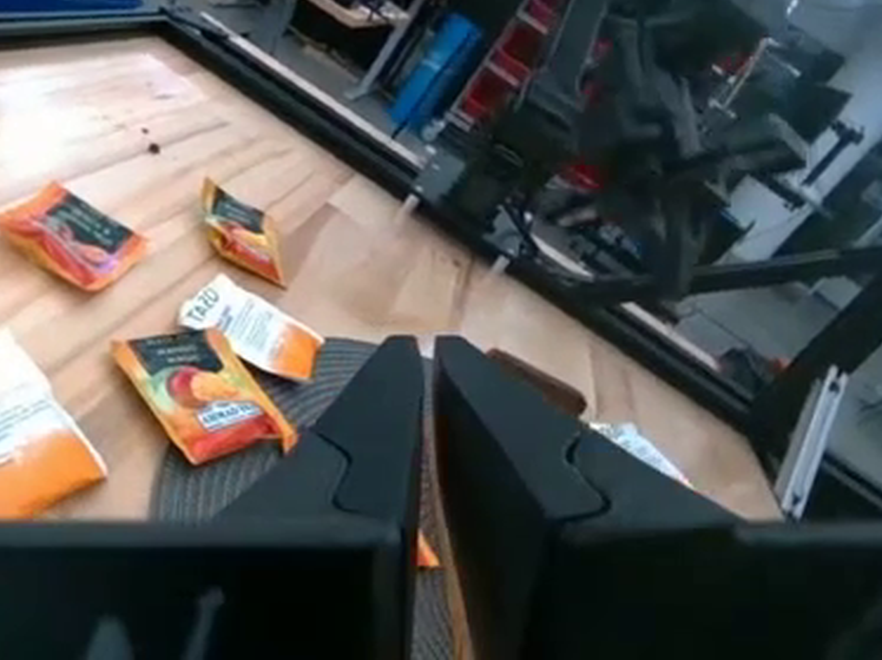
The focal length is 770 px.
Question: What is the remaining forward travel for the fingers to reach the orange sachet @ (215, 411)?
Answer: Around 202 mm.

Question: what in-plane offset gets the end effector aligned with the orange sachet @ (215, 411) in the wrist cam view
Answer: 76 mm to the left, then 134 mm down.

